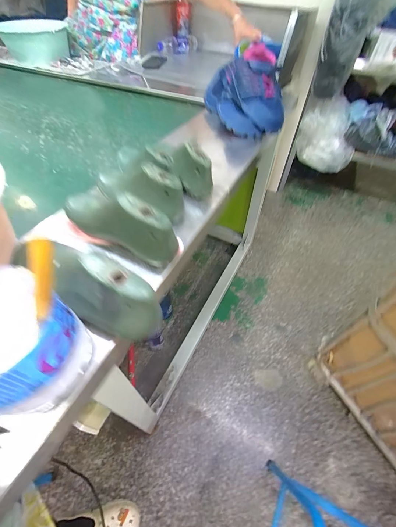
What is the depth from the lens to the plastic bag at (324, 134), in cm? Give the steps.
Edge pixels: (324, 99), (324, 173)
Physical span across the line of sight: about 41.4 cm
Span in the image = 173 - 99 = 74 px
Focal length: about 240 px
Depth = focal length * physical span / span in the image = 240 * 41.4 / 74 = 134.3 cm
